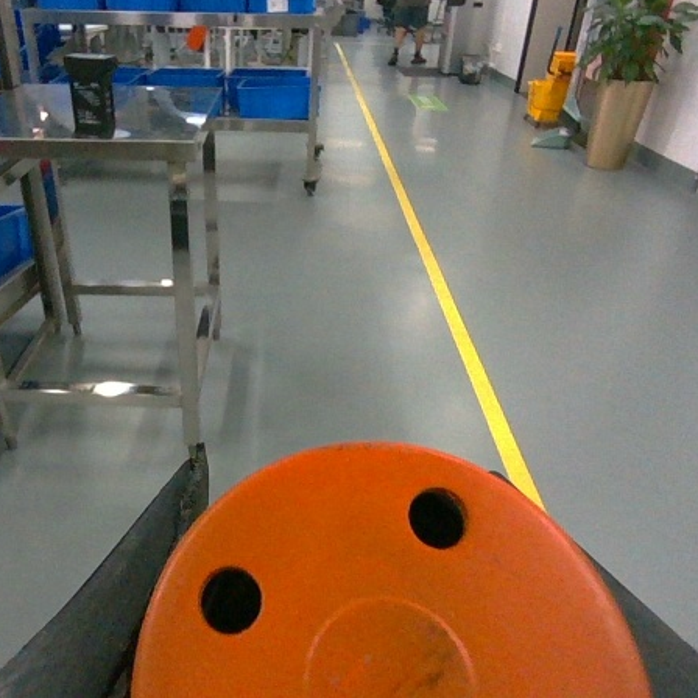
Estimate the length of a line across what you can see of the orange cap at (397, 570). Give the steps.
True span ≈ 4.9 cm
Endpoints: (164, 570), (595, 570)
Span in pixels = 595 - 164 = 431 px
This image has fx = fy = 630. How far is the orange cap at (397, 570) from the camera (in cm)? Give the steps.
Depth = focal length · true span / span in pixels = 630 · 4.9 / 431 = 7.2 cm
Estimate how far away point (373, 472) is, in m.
0.071
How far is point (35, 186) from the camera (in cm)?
178.5
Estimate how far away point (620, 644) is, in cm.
6.4
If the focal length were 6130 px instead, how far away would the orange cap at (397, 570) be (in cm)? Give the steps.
Depth = focal length · true span / span in pixels = 6130 · 4.9 / 431 = 69.7 cm
